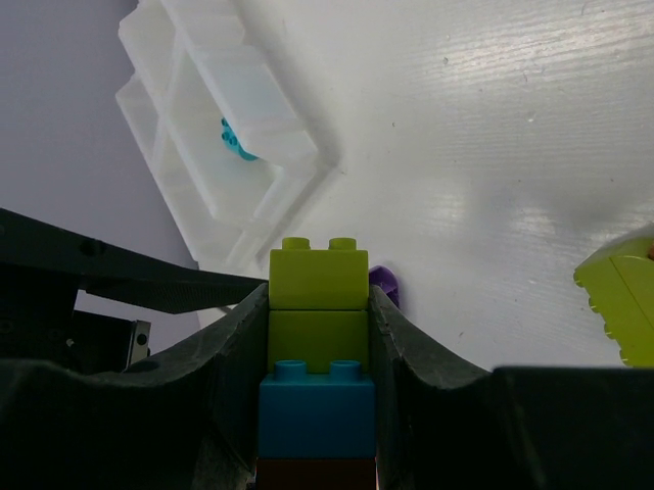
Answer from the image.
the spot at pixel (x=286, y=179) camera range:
15.0 in
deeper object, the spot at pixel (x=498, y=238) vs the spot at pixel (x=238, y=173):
the spot at pixel (x=238, y=173)
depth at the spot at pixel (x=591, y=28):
8.1 in
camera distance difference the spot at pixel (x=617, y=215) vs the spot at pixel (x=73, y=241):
2.4 in
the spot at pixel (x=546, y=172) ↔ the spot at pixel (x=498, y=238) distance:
2.2 in
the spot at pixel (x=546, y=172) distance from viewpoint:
9.5 in
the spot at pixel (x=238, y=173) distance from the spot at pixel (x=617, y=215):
14.4 in
